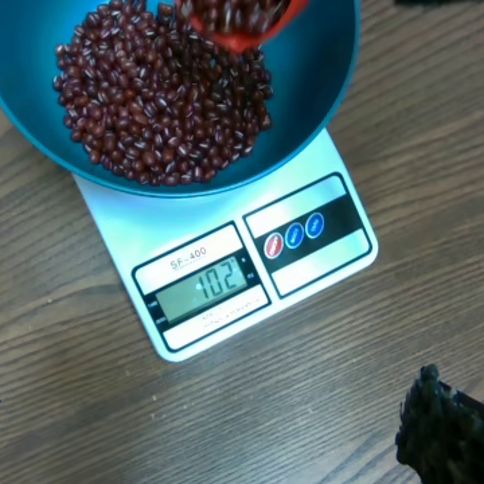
In the comparison between the display near (213, 283) and the blue bowl near (19, 27), the closer to the camera is the blue bowl.
In real life, the display near (213, 283) is about 5.2 centimetres long.
Measured across, the display near (213, 283) comes to 2.0 centimetres.
Ranking the white scale near (222, 256) and the orange-red scoop near (237, 42) by depth, the farther comes out as the white scale.
